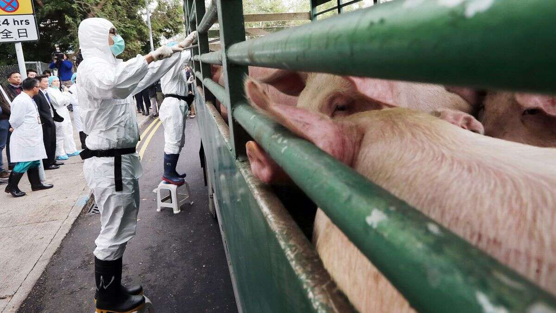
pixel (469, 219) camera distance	1.18m.
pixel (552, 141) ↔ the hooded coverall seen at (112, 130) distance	2.32m.
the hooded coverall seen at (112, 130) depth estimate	3.01m.
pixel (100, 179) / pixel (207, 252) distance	1.12m.
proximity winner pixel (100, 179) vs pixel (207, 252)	Pixel (100, 179).
